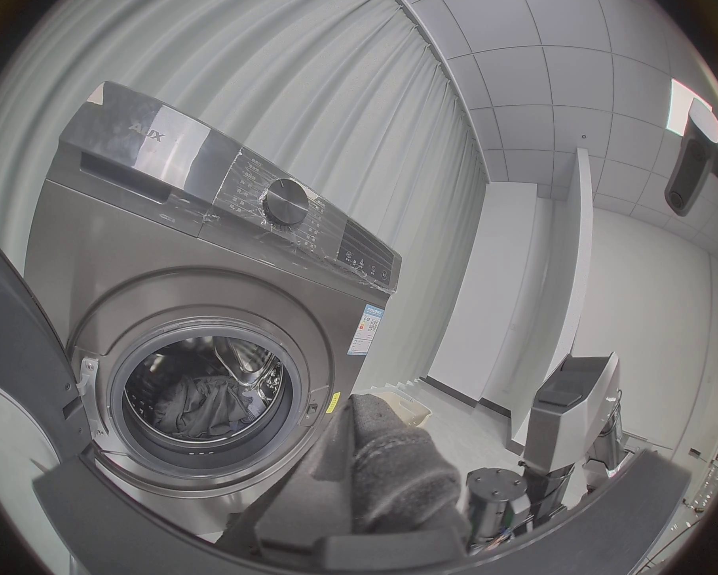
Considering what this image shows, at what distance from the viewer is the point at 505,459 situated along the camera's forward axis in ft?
3.228

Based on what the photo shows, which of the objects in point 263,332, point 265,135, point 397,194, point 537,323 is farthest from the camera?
point 537,323

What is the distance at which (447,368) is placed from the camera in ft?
7.468

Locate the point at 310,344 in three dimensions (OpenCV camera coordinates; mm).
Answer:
(-84, 97, 341)

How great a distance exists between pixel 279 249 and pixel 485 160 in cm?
301.5

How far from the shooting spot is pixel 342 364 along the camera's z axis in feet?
1.311

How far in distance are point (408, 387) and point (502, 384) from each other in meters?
1.139

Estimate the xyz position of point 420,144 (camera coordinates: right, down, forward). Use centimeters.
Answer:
(43.7, -101.2, 124.6)

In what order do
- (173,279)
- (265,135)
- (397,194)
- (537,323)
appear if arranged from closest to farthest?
(173,279) → (265,135) → (397,194) → (537,323)

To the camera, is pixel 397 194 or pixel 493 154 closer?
pixel 397 194

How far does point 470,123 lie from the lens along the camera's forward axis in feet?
5.497

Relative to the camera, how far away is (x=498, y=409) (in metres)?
1.880

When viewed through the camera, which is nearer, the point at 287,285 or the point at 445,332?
the point at 287,285

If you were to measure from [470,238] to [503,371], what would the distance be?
163.7 centimetres

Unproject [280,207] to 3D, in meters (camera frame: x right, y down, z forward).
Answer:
(-0.095, -0.097, 0.229)

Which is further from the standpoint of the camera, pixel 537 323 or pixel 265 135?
pixel 537 323

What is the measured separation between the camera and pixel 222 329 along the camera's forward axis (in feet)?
0.756

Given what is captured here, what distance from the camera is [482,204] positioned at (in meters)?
2.455

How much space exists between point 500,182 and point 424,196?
1.948 m

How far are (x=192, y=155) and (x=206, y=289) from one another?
154 mm

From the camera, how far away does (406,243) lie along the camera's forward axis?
1371 millimetres

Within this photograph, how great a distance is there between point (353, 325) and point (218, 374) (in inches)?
17.11

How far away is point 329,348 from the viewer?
0.368 meters
